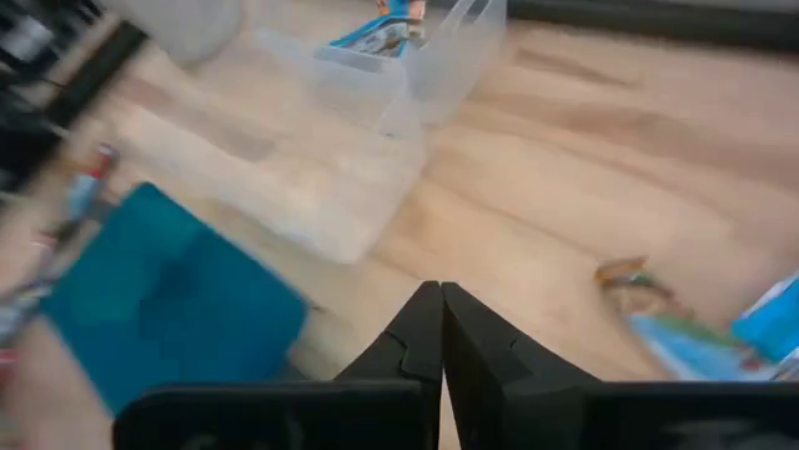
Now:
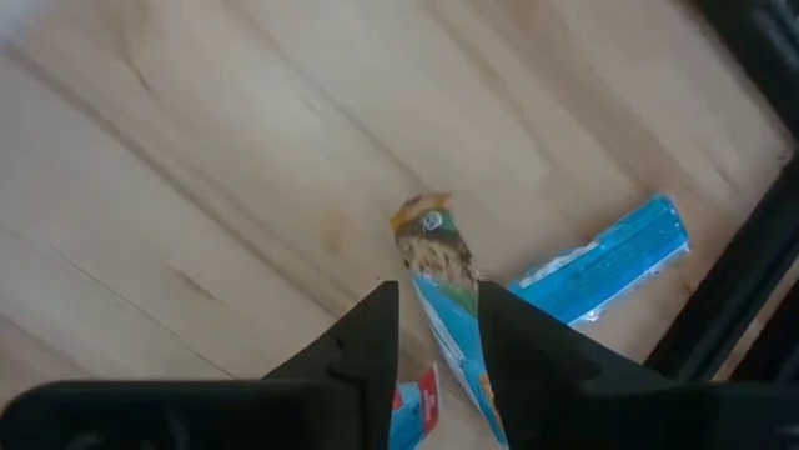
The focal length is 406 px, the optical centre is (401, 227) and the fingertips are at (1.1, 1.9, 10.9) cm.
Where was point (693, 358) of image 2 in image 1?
out of view
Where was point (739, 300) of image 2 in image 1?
out of view
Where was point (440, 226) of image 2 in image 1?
[637, 277]
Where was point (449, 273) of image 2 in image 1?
[656, 308]
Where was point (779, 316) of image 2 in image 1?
out of view
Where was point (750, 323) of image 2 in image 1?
out of view
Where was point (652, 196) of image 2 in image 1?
out of view
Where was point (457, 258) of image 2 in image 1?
[661, 296]
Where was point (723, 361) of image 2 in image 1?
out of view
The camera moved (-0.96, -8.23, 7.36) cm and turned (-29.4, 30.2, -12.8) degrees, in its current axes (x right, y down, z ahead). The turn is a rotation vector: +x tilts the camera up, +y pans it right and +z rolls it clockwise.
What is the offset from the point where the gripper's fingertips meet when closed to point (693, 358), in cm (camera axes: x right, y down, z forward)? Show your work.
In image 1: out of view, so can't triangulate
Depth by eye ~ 22.2 cm
Right of the camera ~ 16.2 cm
Down from the camera ~ 7.2 cm
From the fingertips = (right, down, depth) - fingertips = (16.2, 7.2, 22.2) - (1.1, 1.9, 10.9) = (15.1, 5.3, 11.3) cm
Would closing now pinch that exact spot? no
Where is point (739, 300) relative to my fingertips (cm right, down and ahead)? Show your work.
In image 1: out of view, so can't triangulate
Depth by eye ~ 22.8 cm
Right of the camera ~ 19.2 cm
Down from the camera ~ 4.2 cm
From the fingertips = (right, down, depth) - fingertips = (19.2, 4.2, 22.8) - (1.1, 1.9, 10.9) = (18.1, 2.3, 11.9) cm
Would closing now pinch that exact spot? no
